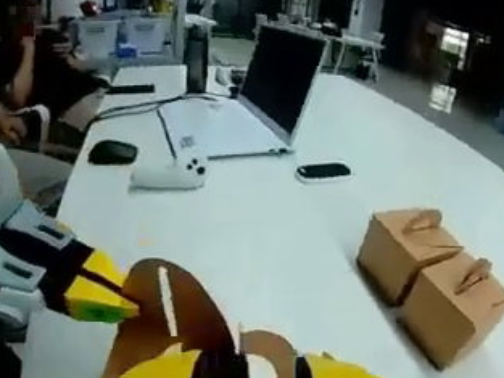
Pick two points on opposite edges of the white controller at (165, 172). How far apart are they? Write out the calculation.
True span ≈ 12.5 cm
Edge pixels: (132, 172), (205, 172)
Span in the image = 205 − 132 = 73 px
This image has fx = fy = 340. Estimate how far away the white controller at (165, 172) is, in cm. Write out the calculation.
Distance = focal length × true span ÷ span in the image = 340 × 12.5 ÷ 73 = 58.2 cm
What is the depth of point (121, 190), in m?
0.55
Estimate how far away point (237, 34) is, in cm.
609.9
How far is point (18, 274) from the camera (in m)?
0.19
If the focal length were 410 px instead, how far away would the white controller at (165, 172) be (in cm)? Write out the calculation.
Distance = focal length × true span ÷ span in the image = 410 × 12.5 ÷ 73 = 70.2 cm
